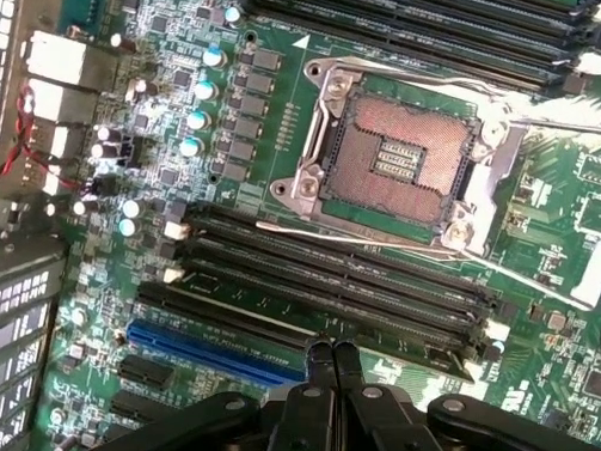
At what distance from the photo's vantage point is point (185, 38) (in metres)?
0.214

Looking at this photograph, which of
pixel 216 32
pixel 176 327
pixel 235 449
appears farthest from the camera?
pixel 176 327

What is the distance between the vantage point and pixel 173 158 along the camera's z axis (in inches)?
8.79

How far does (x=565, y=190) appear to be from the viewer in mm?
206

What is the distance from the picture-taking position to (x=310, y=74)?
8.23 inches

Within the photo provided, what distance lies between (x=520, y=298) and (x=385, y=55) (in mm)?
126

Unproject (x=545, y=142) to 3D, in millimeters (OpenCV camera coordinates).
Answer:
(107, -36, 204)

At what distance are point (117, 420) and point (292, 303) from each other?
11.9cm

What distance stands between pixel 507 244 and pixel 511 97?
65 mm

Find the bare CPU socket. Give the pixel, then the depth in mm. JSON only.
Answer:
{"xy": [399, 153], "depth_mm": 211}

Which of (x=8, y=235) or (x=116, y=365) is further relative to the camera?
(x=116, y=365)

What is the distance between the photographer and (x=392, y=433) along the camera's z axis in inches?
3.51

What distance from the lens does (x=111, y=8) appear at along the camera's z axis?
0.708 ft

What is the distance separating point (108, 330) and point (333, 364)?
0.151 meters

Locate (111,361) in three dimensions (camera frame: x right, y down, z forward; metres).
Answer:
(-0.098, 0.071, 0.244)

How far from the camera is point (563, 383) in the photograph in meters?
0.220

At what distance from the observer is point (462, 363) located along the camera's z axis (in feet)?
0.675

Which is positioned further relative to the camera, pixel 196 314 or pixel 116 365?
pixel 116 365
